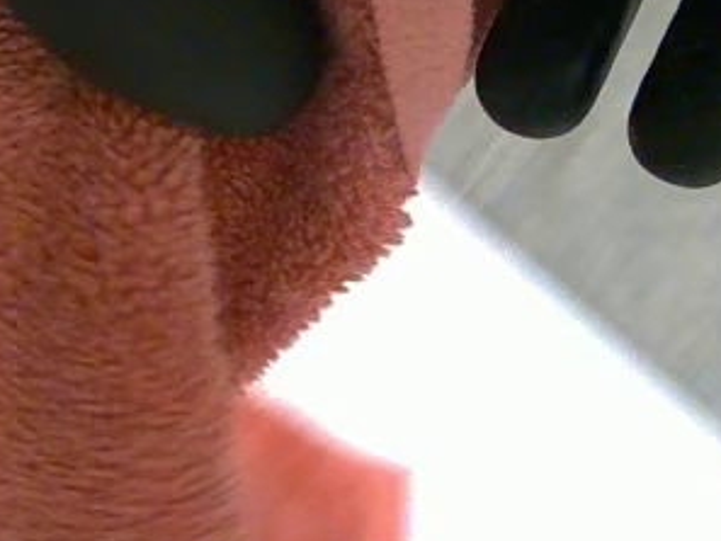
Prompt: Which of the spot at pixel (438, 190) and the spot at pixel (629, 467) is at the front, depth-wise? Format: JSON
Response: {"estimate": "spot at pixel (629, 467)"}

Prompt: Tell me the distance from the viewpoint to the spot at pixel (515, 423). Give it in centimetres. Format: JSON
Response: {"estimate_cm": 47.8}

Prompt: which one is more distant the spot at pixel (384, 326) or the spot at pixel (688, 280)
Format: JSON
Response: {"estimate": "spot at pixel (688, 280)"}

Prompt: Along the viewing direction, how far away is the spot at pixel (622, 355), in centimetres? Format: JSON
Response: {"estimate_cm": 64.0}

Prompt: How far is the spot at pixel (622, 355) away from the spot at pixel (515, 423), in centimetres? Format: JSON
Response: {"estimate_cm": 19.0}

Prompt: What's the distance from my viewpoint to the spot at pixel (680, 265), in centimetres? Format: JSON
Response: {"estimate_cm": 63.9}

